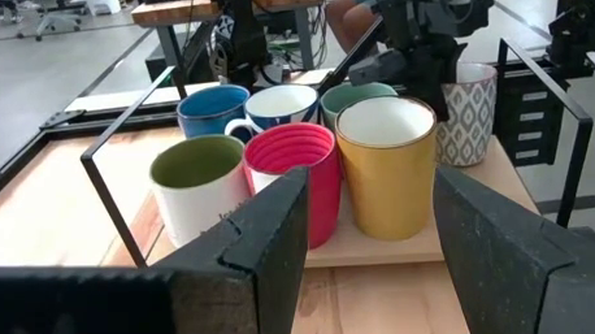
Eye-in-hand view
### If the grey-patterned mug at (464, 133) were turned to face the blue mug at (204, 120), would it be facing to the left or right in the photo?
left

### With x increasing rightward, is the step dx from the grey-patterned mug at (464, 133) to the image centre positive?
no

